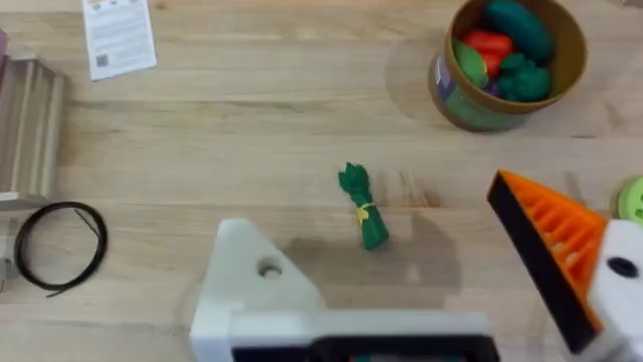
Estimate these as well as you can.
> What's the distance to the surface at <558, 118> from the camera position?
Roughly 47.8 centimeters
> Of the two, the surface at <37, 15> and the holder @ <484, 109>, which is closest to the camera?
The holder @ <484, 109>
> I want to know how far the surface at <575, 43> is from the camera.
Roughly 40.3 centimeters
